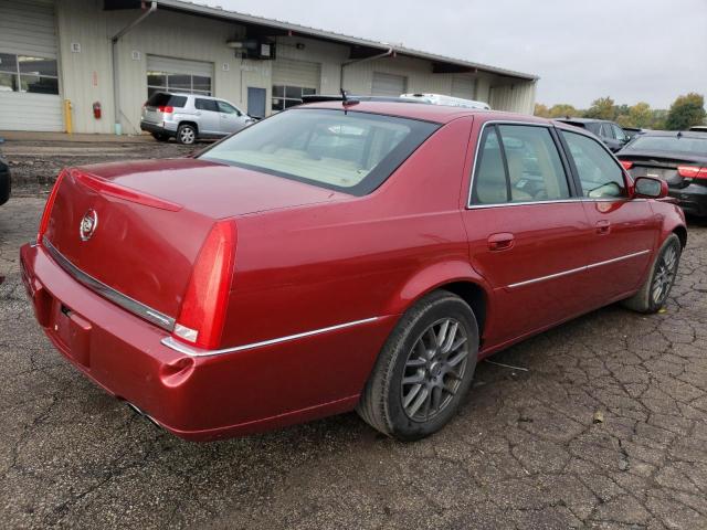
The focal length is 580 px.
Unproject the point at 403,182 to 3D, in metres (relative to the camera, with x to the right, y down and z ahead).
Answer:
(0.22, -0.36, 2.57)

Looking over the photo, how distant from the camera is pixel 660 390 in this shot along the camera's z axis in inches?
138

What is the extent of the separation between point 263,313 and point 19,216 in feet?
19.5

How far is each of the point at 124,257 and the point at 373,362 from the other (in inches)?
42.5

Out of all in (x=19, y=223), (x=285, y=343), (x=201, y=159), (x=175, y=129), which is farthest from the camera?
(x=175, y=129)

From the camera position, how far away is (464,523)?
87.9 inches

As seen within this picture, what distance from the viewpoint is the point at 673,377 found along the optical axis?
3.70m

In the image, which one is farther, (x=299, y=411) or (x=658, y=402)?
(x=658, y=402)

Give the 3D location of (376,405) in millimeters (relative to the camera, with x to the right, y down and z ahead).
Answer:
(98, 612, 2529)

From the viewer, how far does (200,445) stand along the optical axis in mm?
2609

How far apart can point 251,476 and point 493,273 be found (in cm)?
149

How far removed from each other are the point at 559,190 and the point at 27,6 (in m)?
19.4

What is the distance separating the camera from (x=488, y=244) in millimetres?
2855

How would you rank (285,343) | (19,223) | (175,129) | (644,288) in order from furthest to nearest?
(175,129) > (19,223) > (644,288) > (285,343)

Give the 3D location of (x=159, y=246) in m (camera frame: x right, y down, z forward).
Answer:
(-0.70, -0.07, 2.09)

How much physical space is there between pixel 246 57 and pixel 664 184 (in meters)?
21.1

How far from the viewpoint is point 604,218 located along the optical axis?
12.5 feet

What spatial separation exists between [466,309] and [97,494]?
1.76 m

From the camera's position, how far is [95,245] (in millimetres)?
2346

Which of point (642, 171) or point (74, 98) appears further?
point (74, 98)

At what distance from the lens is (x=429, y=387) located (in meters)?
2.74

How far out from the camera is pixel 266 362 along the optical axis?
2064 mm

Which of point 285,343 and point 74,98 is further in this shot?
point 74,98
